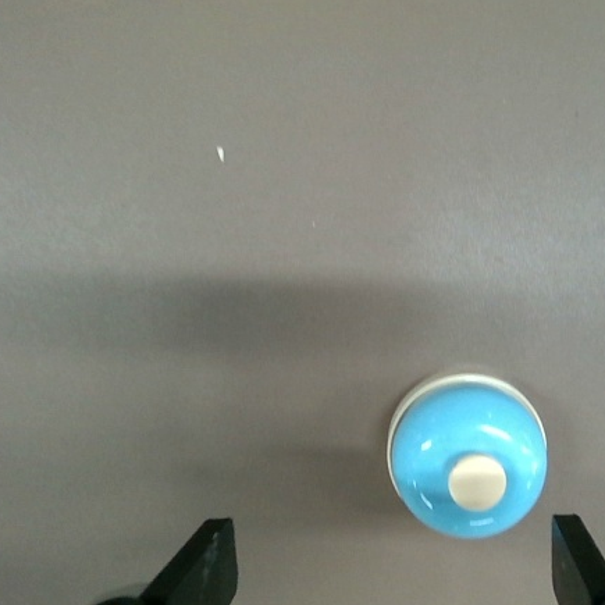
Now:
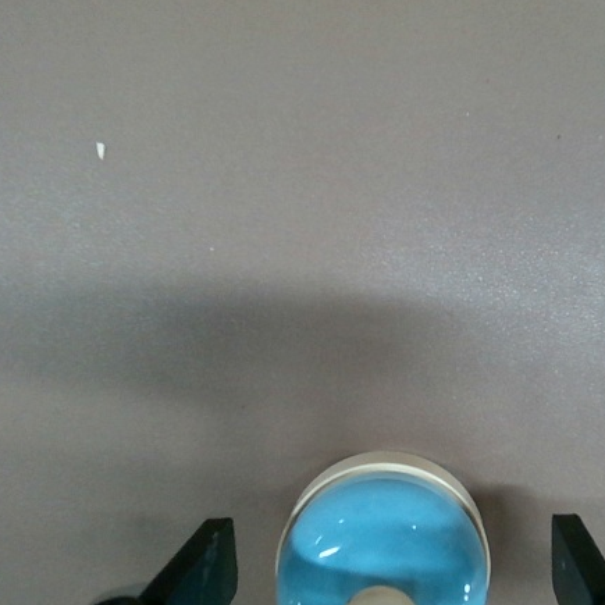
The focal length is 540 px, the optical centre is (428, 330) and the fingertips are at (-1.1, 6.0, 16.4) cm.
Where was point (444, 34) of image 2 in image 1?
[480, 37]
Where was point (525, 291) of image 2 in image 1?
[557, 238]
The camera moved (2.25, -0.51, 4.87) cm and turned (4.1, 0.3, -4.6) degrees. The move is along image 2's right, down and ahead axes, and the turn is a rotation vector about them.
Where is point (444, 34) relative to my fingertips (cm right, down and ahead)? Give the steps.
In image 1: (480, 37)
Lens distortion: small
Corrected for the turn = (480, 37) rotated by (-4.1, -0.3, 4.6) degrees = (496, 90)
Shift in y = 90 - 34 = 56 px
Pixels from centre = 90 - 330 = -240 px
Depth = (focal length × move down - pixels from centre × move ahead) / shift = (540 × (-0.51) - (-240) × 4.87) / 56 = (-275.4 - (-1168.8)) / 56 = 893.4 / 56 = 16.0 cm
Right of the camera = (x - centre x) × depth / focal length = (444 - 428) × 16.0 / 540 = 0.5 cm
Down from the camera = (y - centre y) × depth / focal length = (34 - 330) × 16.0 / 540 = -8.8 cm
Offset = (right, down, depth) - fingertips = (0.5, -8.8, 16.0) - (-1.1, 6.0, 16.4) = (1.6, -14.8, -0.4) cm
Is that point where the fingertips would close? no
